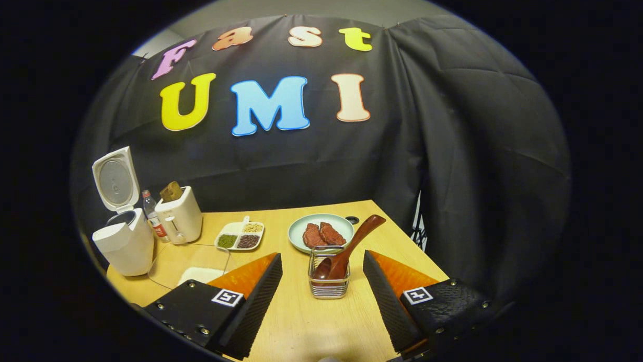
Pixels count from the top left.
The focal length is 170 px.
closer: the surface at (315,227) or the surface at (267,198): The surface at (315,227).
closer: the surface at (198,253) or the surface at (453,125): The surface at (198,253).
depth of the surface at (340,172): 775 mm.
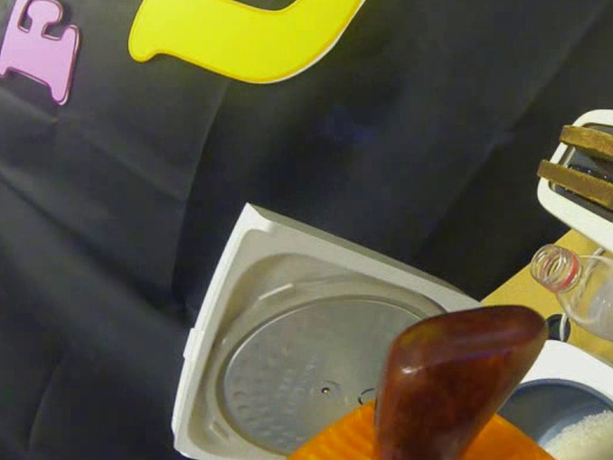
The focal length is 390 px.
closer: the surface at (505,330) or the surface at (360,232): The surface at (505,330).
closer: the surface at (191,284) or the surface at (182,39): The surface at (182,39).
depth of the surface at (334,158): 522 mm.
